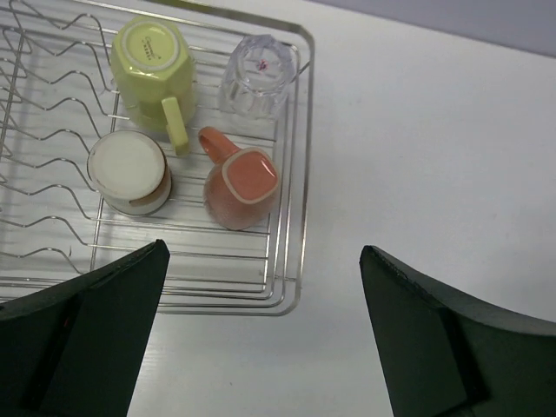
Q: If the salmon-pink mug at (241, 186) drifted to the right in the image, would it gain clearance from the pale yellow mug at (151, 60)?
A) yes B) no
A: A
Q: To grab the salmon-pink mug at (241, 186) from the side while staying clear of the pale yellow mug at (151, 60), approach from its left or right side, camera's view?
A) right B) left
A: A
